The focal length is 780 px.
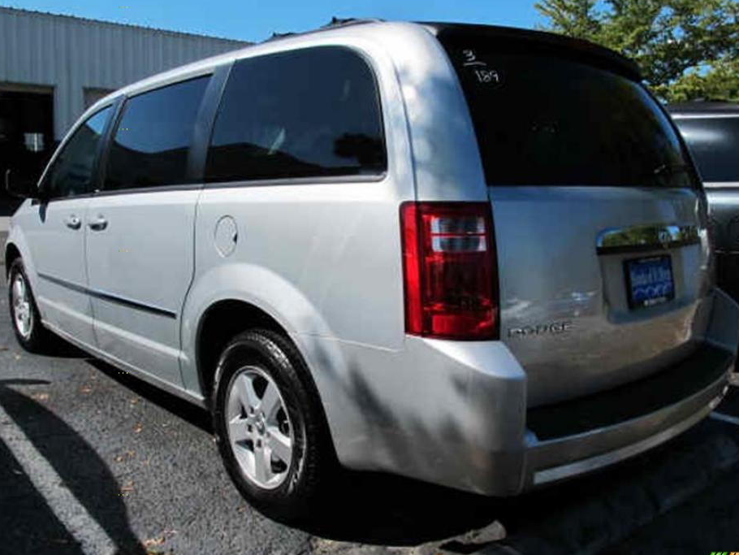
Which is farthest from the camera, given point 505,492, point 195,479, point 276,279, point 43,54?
point 43,54

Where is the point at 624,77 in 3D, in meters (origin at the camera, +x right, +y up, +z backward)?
(1.11, 0.87, -3.42)

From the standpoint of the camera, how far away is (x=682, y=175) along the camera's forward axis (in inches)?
136

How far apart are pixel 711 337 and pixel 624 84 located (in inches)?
46.9

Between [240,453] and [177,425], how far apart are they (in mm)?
1092

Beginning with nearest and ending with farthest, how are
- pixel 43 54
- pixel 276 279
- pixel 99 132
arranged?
pixel 276 279, pixel 99 132, pixel 43 54

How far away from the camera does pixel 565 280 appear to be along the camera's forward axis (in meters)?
2.64

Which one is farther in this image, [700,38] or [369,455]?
[700,38]

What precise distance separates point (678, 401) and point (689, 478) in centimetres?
80

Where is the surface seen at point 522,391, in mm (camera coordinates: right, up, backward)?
(473, -351, -2418)

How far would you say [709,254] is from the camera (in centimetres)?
347

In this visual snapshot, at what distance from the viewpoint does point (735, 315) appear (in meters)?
3.60

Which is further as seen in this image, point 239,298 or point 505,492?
point 239,298

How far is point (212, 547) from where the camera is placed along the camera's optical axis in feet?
9.83

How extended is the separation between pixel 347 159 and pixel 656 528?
1.95 meters

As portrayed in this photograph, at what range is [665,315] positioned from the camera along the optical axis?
3073 millimetres

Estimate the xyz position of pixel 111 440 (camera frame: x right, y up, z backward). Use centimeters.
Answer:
(-133, -84, -406)

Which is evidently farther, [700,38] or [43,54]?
[700,38]

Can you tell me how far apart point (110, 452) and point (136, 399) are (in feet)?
2.73

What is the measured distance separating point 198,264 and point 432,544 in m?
1.53

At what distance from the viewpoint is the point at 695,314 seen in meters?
3.32

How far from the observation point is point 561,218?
8.69 ft

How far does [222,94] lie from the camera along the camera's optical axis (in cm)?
354
